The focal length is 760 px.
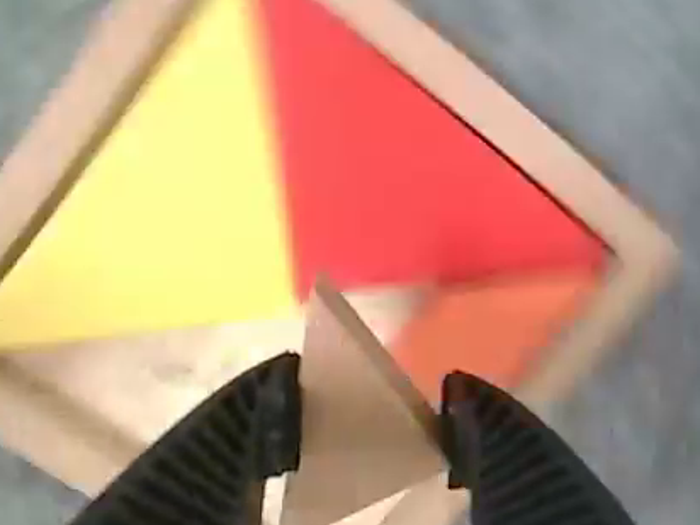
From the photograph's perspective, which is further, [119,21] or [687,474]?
[687,474]

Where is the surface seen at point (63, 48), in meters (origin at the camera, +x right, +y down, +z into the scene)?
(-0.058, -0.044, 0.162)

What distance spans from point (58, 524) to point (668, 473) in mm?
148

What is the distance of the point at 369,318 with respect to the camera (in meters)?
0.170

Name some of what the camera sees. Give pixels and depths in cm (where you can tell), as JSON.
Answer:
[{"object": "pale brown wooden triangle", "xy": [345, 357]}, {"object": "square wooden tray", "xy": [53, 112], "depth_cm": 15.4}]

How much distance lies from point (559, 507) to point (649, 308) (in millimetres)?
99

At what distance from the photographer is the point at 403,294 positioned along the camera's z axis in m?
0.169

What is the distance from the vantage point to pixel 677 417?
0.608 ft

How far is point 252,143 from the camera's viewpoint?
159mm

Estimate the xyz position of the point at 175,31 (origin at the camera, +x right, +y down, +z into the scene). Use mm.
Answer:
(-34, -46, 155)

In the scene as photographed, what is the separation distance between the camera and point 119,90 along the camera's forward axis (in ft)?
0.508

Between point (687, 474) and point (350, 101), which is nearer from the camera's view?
point (350, 101)

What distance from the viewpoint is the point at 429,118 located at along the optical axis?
158 mm

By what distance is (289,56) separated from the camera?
15.5cm

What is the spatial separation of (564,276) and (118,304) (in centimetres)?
9.7

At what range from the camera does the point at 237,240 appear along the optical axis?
0.536 feet

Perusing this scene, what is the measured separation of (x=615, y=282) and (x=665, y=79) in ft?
0.155
